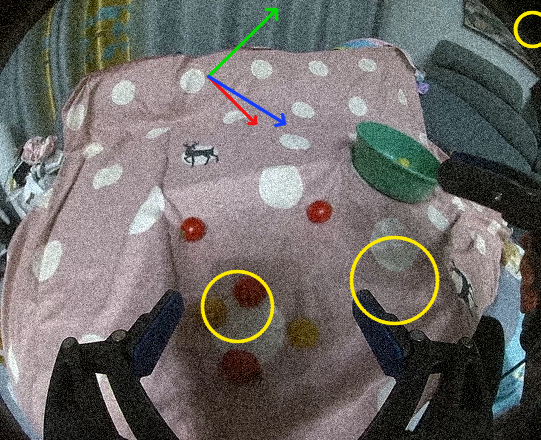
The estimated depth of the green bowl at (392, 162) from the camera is 26.4 centimetres.
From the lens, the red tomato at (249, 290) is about 17.6 centimetres away.
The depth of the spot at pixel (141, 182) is 28.3 centimetres.
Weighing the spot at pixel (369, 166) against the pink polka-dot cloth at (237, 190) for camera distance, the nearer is the pink polka-dot cloth at (237, 190).
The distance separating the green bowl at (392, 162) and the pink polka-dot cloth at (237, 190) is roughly 23.5 centimetres.
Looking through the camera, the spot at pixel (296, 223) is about 26.0 centimetres away.
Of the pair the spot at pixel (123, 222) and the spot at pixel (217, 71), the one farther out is the spot at pixel (217, 71).
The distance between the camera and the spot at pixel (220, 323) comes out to 16.2 centimetres.
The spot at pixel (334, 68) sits 51.4 centimetres from the camera.
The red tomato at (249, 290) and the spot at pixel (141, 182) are 25.2 centimetres apart.
